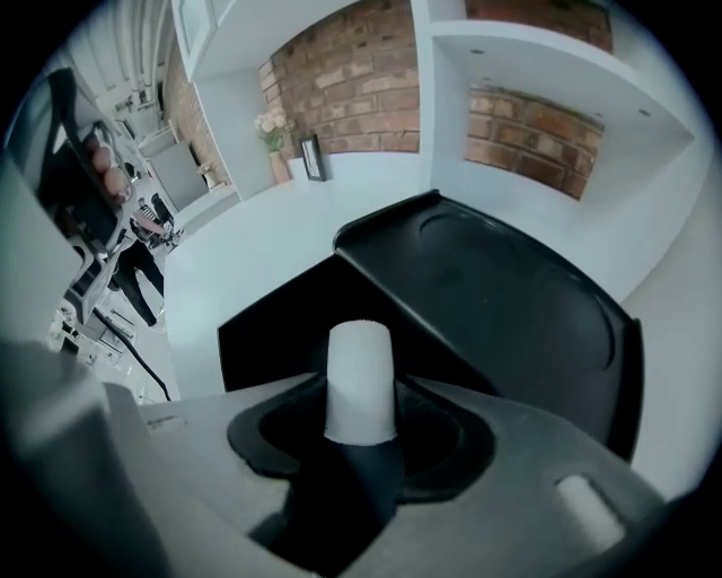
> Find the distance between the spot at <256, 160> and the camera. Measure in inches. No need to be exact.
20
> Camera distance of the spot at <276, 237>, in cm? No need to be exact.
33
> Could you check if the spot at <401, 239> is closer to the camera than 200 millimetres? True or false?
true
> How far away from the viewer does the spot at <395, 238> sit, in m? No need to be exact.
0.13
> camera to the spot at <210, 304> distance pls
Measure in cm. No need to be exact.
23
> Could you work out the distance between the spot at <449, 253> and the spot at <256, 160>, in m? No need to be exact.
0.79
